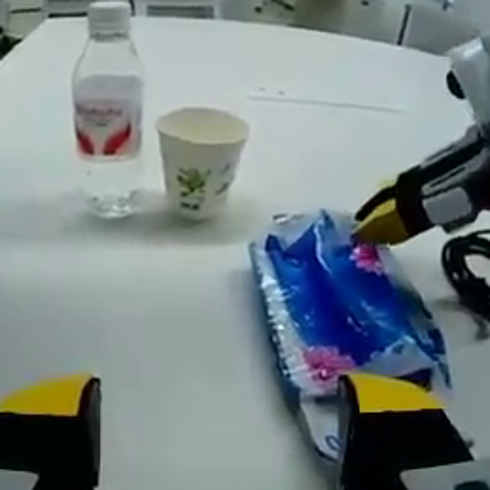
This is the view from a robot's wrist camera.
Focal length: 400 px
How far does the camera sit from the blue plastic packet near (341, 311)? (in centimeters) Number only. 24.2
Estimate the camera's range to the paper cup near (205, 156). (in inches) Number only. 11.9
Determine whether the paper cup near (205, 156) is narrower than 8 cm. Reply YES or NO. YES
